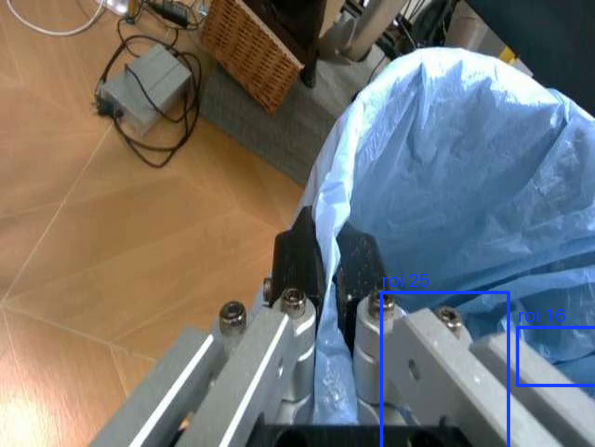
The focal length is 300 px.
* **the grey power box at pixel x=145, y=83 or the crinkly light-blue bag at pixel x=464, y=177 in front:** crinkly light-blue bag
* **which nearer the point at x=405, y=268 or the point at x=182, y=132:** point at x=405, y=268
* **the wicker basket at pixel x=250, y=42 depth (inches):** 35.2
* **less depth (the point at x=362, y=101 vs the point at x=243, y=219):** point at x=362, y=101
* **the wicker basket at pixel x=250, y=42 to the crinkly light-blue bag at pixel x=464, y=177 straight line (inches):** 33.3
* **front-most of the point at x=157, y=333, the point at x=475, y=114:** point at x=475, y=114
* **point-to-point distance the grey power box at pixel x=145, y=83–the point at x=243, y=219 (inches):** 16.3
